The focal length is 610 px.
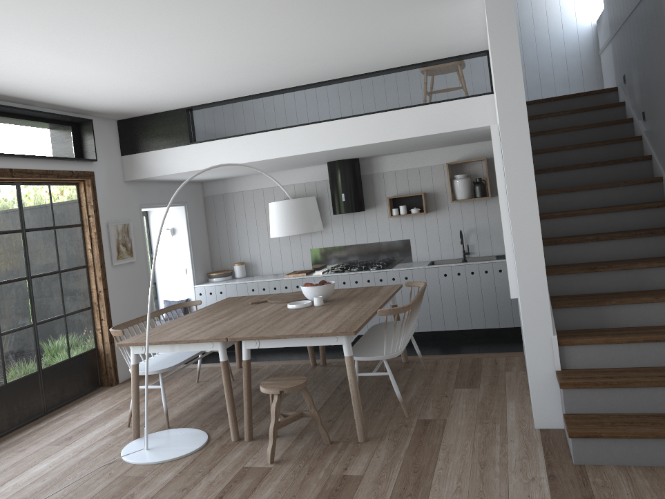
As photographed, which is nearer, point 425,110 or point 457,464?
point 457,464

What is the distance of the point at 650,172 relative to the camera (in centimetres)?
529

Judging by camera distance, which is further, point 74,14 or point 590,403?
point 590,403

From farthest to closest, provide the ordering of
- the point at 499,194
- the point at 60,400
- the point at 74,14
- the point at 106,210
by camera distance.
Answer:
the point at 106,210 > the point at 60,400 > the point at 499,194 > the point at 74,14

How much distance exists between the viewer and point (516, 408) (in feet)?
14.8

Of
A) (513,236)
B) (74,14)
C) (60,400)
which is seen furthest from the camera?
(60,400)

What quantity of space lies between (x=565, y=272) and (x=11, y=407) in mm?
4616

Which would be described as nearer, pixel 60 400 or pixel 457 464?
pixel 457 464

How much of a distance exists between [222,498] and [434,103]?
393cm

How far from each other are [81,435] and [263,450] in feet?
5.55

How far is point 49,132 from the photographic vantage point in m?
5.80

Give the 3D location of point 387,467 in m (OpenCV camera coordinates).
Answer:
(0.32, 1.30, 3.75)

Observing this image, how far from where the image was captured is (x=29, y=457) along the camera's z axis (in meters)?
4.50

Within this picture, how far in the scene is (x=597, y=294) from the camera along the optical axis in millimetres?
4423

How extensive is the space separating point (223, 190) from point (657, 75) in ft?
18.1

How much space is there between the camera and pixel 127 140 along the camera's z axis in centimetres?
669

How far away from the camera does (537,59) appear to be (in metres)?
7.28

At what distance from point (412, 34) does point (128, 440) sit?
381 centimetres

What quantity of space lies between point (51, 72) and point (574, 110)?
15.9 feet

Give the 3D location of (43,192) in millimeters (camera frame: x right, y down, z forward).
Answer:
(-2785, -548, 5695)

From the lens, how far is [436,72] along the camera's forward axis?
5.82 m

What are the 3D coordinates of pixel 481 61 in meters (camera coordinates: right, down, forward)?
(1.39, -1.77, 5.71)

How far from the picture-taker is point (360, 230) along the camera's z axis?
8.04 meters
